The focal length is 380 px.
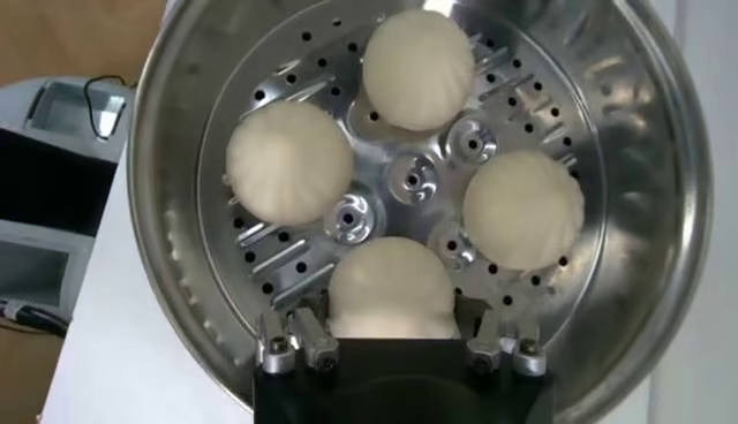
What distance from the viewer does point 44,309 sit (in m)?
0.847

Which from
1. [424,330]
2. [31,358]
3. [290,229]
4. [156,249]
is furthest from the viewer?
[31,358]

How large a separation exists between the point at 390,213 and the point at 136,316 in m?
0.286

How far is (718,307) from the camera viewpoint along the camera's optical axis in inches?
14.86

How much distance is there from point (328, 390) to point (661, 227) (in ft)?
0.654

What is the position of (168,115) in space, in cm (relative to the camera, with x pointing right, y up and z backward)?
(-10.3, 5.1, -19.2)

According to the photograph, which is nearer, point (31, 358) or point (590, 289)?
point (590, 289)

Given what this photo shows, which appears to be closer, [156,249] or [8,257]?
[156,249]

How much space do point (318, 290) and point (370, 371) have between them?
0.347ft

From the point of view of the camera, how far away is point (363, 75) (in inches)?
10.03

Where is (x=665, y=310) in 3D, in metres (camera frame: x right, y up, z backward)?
(0.149, -0.048, -0.193)

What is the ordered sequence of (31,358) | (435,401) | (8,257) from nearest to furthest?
(435,401) < (8,257) < (31,358)

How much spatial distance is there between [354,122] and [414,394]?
180 millimetres

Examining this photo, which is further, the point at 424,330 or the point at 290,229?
the point at 290,229

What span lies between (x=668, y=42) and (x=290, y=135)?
217 mm

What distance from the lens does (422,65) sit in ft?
0.762

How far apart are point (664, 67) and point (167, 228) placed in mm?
276

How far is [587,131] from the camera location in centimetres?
26.2

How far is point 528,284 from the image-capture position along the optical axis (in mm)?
260

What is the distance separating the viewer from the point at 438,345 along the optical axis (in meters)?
0.162

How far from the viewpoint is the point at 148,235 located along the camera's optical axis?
16.9 cm

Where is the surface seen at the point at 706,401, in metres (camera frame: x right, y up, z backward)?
(0.322, -0.179, -0.368)

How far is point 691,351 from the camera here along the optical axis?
38.7 centimetres
